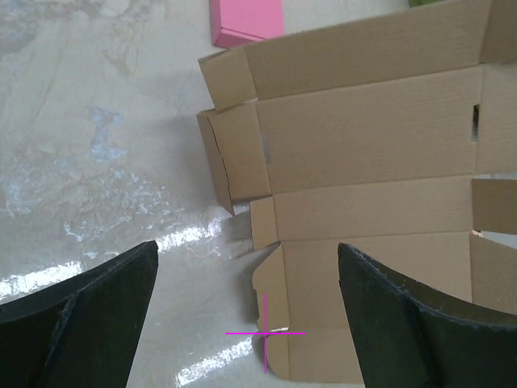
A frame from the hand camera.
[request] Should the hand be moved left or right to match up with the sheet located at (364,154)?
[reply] right
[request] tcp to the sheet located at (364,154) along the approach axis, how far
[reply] 12.7 cm
